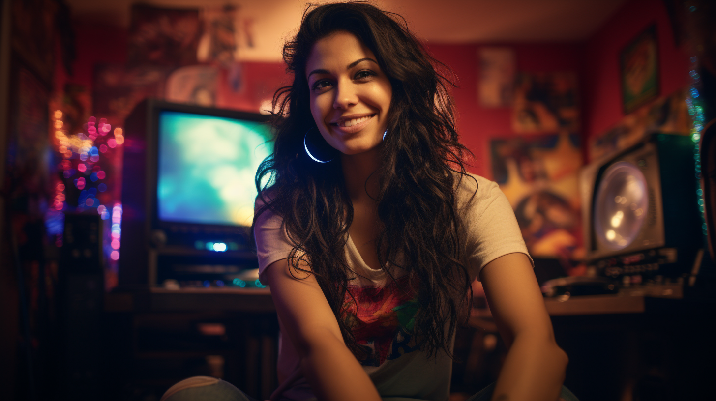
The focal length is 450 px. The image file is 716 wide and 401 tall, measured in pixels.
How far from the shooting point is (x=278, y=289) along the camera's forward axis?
87 cm

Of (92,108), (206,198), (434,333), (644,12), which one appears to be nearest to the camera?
(434,333)

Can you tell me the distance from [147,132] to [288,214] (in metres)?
0.95

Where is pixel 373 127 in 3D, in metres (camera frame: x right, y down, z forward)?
(0.03, -0.15, 0.92)

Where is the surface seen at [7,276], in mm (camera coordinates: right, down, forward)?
(-1293, 282, 1660)

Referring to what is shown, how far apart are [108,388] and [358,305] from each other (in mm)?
967

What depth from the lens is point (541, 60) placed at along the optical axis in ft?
11.1

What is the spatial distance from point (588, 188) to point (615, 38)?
5.41 ft

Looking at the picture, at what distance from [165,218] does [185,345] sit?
0.45 metres

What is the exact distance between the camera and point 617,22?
2955mm

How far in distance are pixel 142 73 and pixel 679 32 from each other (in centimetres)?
330

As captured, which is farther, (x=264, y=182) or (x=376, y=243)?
(x=264, y=182)

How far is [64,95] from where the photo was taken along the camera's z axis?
3.07m

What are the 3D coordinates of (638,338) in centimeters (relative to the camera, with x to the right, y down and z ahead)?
(85, 42, 136)

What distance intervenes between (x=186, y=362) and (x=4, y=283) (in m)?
0.76

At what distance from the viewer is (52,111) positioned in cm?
235

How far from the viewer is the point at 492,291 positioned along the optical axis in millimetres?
800

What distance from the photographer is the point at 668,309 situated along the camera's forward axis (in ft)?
3.71

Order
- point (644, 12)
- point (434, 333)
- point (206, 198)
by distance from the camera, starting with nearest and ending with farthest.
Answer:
point (434, 333) → point (206, 198) → point (644, 12)

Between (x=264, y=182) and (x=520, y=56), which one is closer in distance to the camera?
(x=264, y=182)

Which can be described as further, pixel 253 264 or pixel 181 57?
pixel 181 57

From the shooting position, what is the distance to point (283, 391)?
2.99ft

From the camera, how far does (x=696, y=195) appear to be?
55.4 inches
